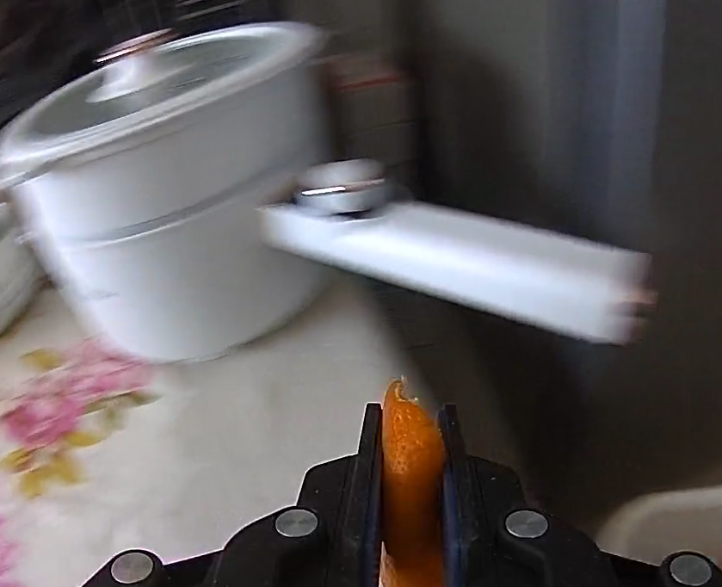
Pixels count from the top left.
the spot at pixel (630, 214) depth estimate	236 mm
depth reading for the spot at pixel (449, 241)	252 mm
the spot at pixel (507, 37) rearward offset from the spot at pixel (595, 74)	96 mm
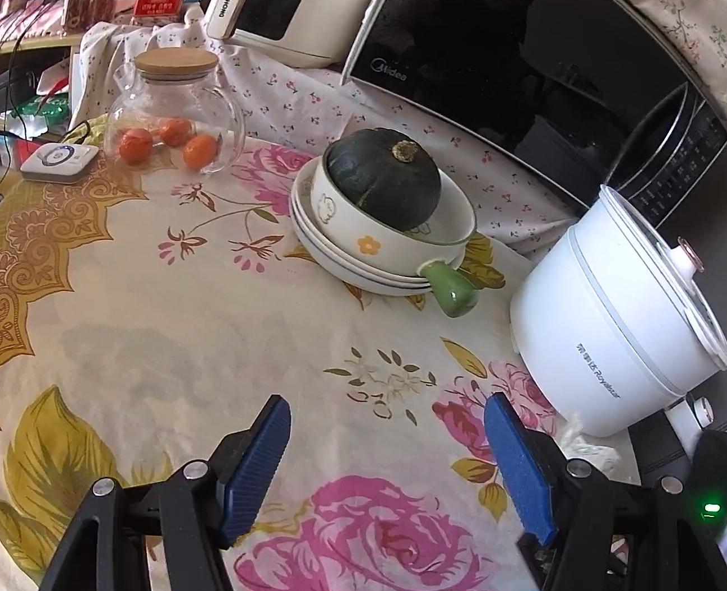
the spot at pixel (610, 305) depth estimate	227 mm
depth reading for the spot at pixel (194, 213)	289 mm
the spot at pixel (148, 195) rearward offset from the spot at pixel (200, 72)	46 mm
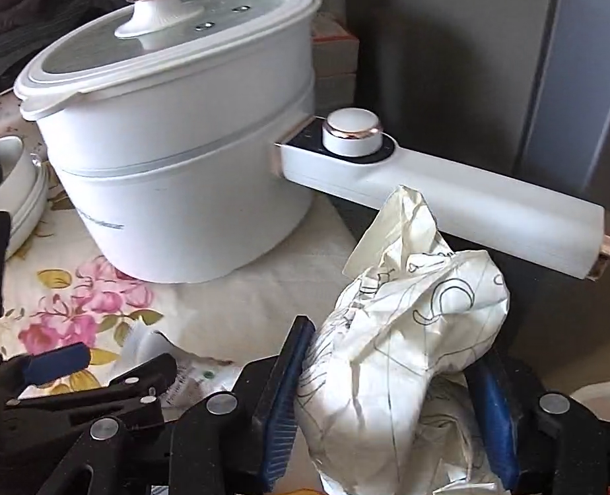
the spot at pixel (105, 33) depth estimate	257 mm
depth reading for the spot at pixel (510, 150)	282 mm
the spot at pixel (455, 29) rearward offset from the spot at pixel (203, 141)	85 mm
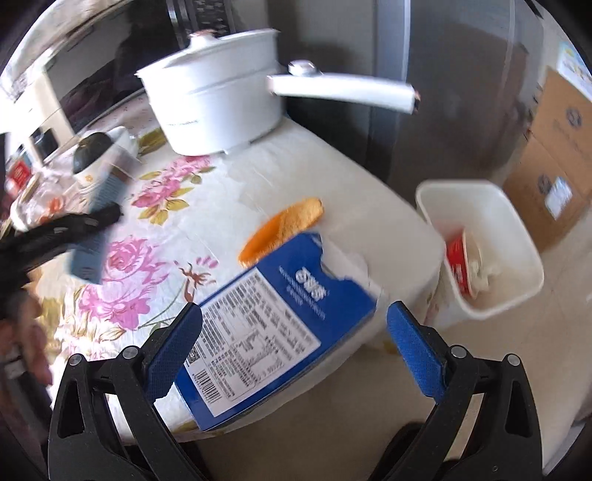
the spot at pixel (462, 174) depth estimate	536 mm
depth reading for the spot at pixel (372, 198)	247 mm
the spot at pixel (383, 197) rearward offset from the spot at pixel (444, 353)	182 mm
